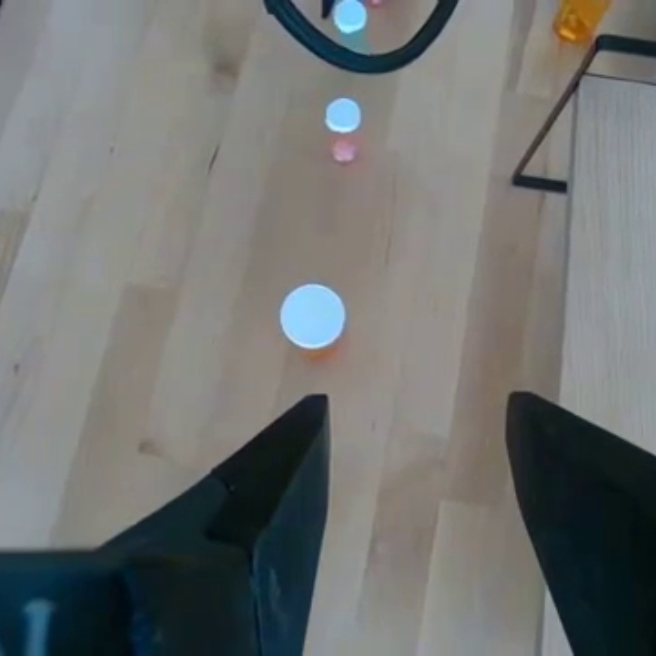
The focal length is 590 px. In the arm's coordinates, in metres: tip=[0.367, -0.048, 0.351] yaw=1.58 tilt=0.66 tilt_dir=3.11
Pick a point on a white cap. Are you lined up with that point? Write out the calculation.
White cap: at (310, 308)
Spot straight below the gripper: (364, 489)
Gap right in the picture ≈ -0.040 m
Gap up in the picture ≈ 0.121 m
Picture right, in the arm's axes = (cos(yaw), sin(yaw)) = (cos(1.58), sin(1.58)) = (-0.009, 1.000)
Picture up, in the arm's axes = (-sin(yaw), cos(yaw)) = (-1.000, -0.009)
Move = gap right × picture right + gap up × picture up = -0.040 × (-0.009, 1.000) + 0.121 × (-1.000, -0.009) = (-0.121, -0.041) m
Target = tip + move = (0.367, -0.048) + (-0.121, -0.041) = (0.246, -0.089) m
Distance to move = √((-0.121)² + (-0.041)²) = 0.128 m
Lined up (within 0.02 m)? 0.128 ≥ 0.02, so no
